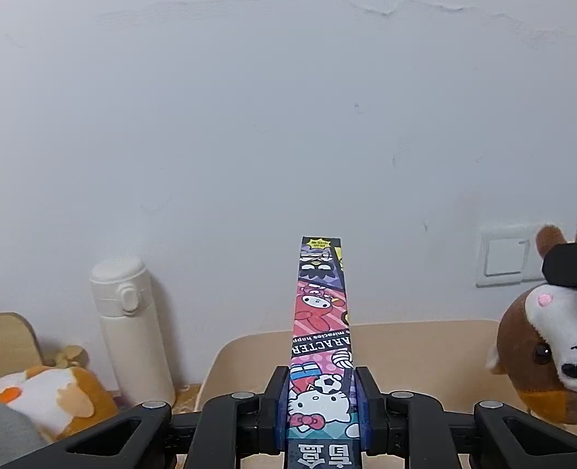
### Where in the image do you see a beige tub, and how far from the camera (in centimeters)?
[432, 339], 38.0 cm

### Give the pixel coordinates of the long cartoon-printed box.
[322, 336]

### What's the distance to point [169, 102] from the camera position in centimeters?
40.3 cm

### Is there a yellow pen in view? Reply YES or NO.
NO

